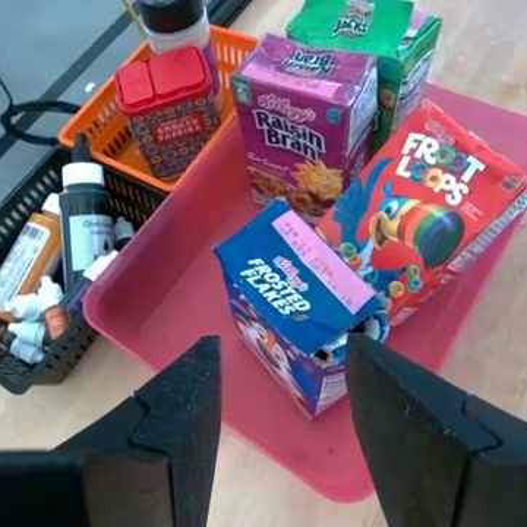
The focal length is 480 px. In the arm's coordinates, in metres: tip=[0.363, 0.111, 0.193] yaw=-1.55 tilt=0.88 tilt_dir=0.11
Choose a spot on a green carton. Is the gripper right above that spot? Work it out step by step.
Green carton: pixel (381, 28)
Spot straight below the gripper: (289, 467)
Gap right in the picture ≈ 0.064 m
Gap up in the picture ≈ 0.208 m
Picture right, in the arm's axes = (cos(yaw), sin(yaw)) = (cos(-1.55), sin(-1.55)) = (0.021, -1.000)
Picture up, in the arm's axes = (-sin(yaw), cos(yaw)) = (1.000, 0.021)
Move = gap right * picture right + gap up * picture up = 0.064 * (0.021, -1.000) + 0.208 * (1.000, 0.021) = (0.209, -0.060) m
New position = tip + move = (0.363, 0.111) + (0.209, -0.060) = (0.572, 0.051) m
Length of the move = sqrt(0.209^2 + (-0.060)^2) = 0.217 m
Lined up (within 0.02 m)? 0.217 >= 0.02, so no
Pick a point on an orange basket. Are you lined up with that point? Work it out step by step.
Orange basket: pixel (101, 122)
Spot straight below the gripper: (289, 467)
Gap right in the picture ≈ -0.133 m
Gap up in the picture ≈ 0.248 m
Picture right, in the arm's axes = (cos(yaw), sin(yaw)) = (cos(-1.55), sin(-1.55)) = (0.021, -1.000)
Picture up, in the arm's axes = (-sin(yaw), cos(yaw)) = (1.000, 0.021)
Move = gap right * picture right + gap up * picture up = -0.133 * (0.021, -1.000) + 0.248 * (1.000, 0.021) = (0.245, 0.138) m
New position = tip + move = (0.363, 0.111) + (0.245, 0.138) = (0.608, 0.249) m
Length of the move = sqrt(0.245^2 + 0.138^2) = 0.281 m
Lined up (within 0.02 m)? 0.281 >= 0.02, so no
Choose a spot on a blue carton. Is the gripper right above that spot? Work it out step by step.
Blue carton: pixel (302, 299)
Spot straight below the gripper: (289, 467)
Gap right in the picture ≈ 0.010 m
Gap up in the picture ≈ 0.050 m
Picture right, in the arm's axes = (cos(yaw), sin(yaw)) = (cos(-1.55), sin(-1.55)) = (0.021, -1.000)
Picture up, in the arm's axes = (-sin(yaw), cos(yaw)) = (1.000, 0.021)
Move = gap right * picture right + gap up * picture up = 0.010 * (0.021, -1.000) + 0.050 * (1.000, 0.021) = (0.050, -0.009) m
New position = tip + move = (0.363, 0.111) + (0.050, -0.009) = (0.413, 0.102) m
Length of the move = sqrt(0.050^2 + (-0.009)^2) = 0.051 m
Lined up (within 0.02 m)? 0.051 >= 0.02, so no
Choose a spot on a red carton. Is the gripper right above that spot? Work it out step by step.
Red carton: pixel (439, 192)
Spot straight below the gripper: (289, 467)
Gap right in the picture ≈ 0.089 m
Gap up in the picture ≈ 0.123 m
Picture right, in the arm's axes = (cos(yaw), sin(yaw)) = (cos(-1.55), sin(-1.55)) = (0.021, -1.000)
Picture up, in the arm's axes = (-sin(yaw), cos(yaw)) = (1.000, 0.021)
Move = gap right * picture right + gap up * picture up = 0.089 * (0.021, -1.000) + 0.123 * (1.000, 0.021) = (0.125, -0.086) m
New position = tip + move = (0.363, 0.111) + (0.125, -0.086) = (0.488, 0.025) m
Length of the move = sqrt(0.125^2 + (-0.086)^2) = 0.152 m
Lined up (within 0.02 m)? 0.152 >= 0.02, so no
